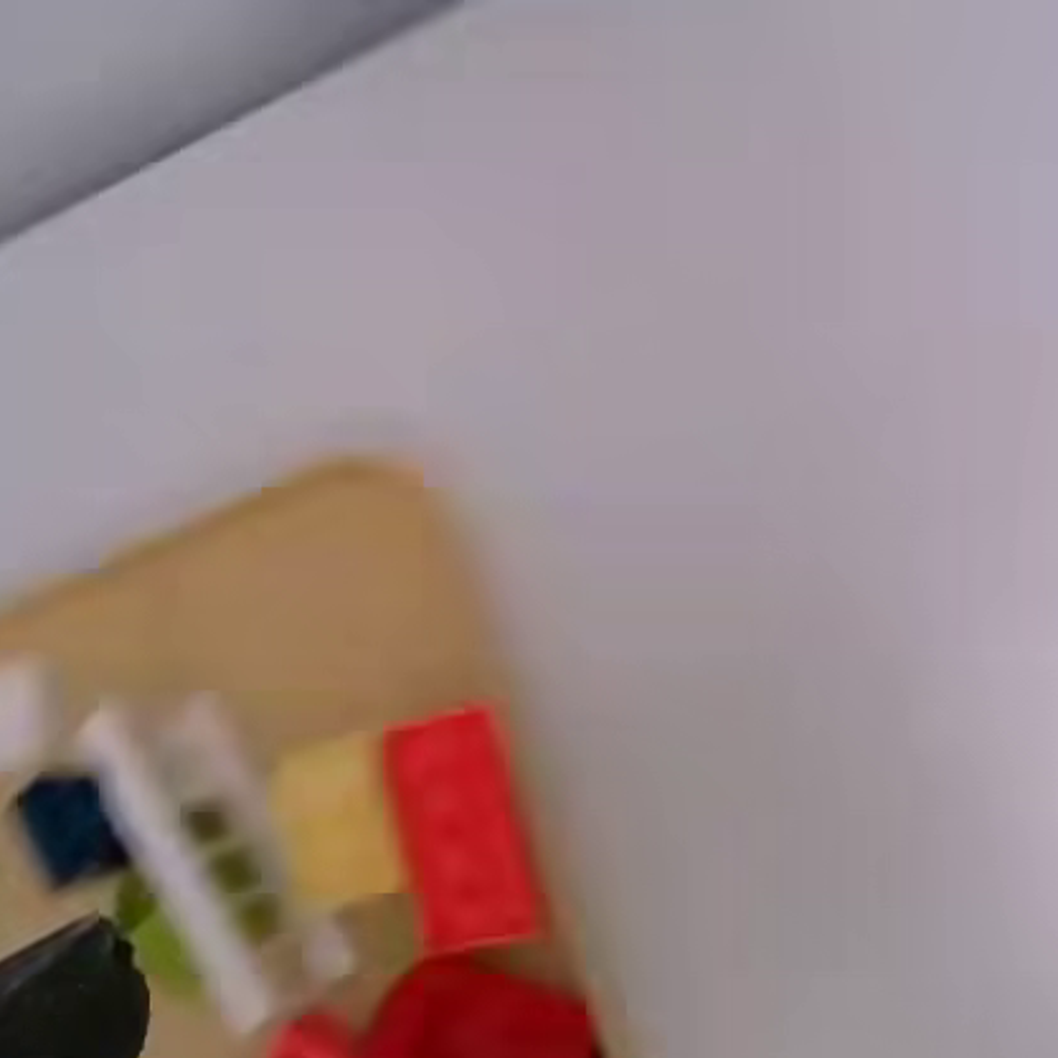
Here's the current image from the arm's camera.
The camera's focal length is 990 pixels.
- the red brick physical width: 1.4 inches
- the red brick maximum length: 2.5 inches
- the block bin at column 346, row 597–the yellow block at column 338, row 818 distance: 2.6 inches
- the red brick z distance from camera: 10.7 inches
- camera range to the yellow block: 10.8 inches
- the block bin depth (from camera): 11.8 inches
